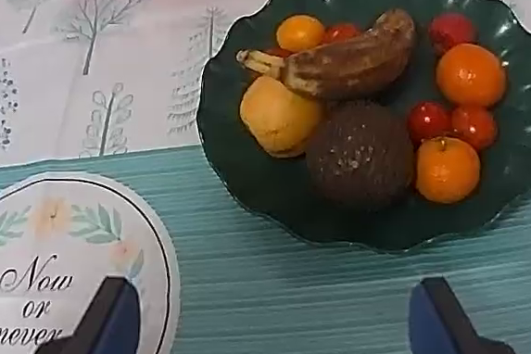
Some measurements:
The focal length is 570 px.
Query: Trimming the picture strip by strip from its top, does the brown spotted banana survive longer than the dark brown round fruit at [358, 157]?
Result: no
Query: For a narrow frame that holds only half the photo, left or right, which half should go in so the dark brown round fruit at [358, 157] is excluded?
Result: left
